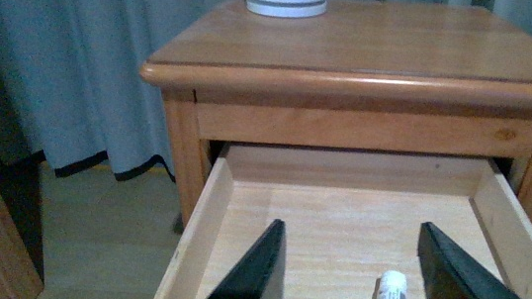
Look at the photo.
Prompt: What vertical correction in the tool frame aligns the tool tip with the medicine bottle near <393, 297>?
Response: 7.6 inches down.

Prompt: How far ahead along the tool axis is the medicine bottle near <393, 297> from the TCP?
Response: Approximately 5.6 inches.

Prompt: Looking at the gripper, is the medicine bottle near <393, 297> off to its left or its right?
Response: Right.

